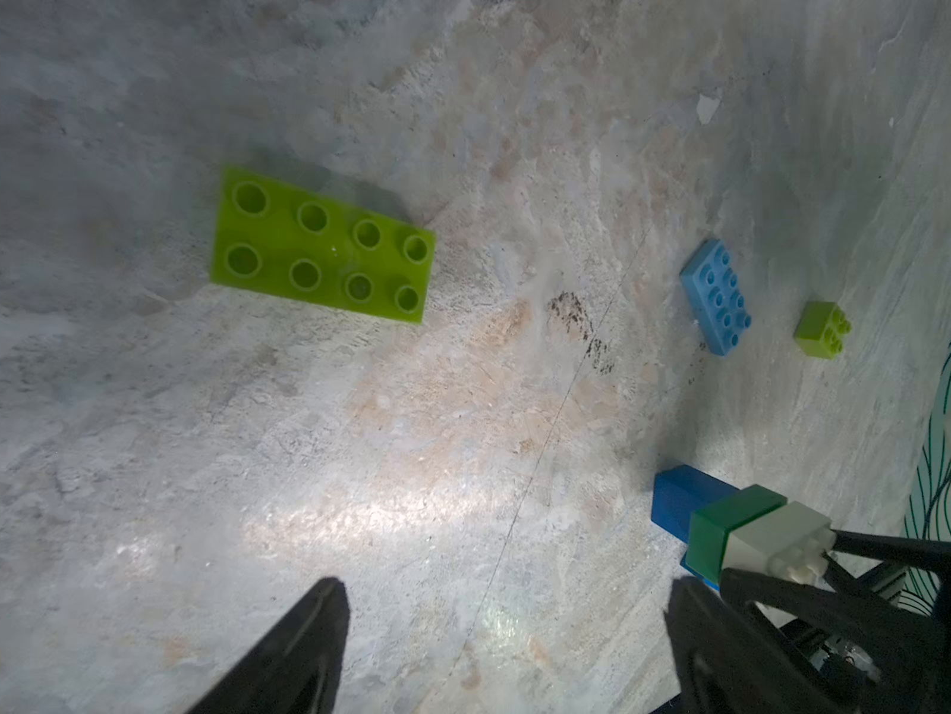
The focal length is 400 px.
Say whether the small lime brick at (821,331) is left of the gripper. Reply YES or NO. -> NO
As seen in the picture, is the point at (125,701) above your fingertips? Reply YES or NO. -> NO
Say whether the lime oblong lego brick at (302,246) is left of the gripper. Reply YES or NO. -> YES
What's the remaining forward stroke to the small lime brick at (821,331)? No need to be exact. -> 22 cm
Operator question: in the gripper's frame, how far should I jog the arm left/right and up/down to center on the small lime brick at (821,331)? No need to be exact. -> 24 cm to the right, then 3 cm down
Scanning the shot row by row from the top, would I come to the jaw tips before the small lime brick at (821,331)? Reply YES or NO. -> NO
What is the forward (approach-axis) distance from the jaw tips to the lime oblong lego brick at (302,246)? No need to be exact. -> 6 cm
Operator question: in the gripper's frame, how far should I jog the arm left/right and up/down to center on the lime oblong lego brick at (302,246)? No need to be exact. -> 6 cm to the left, then 6 cm up
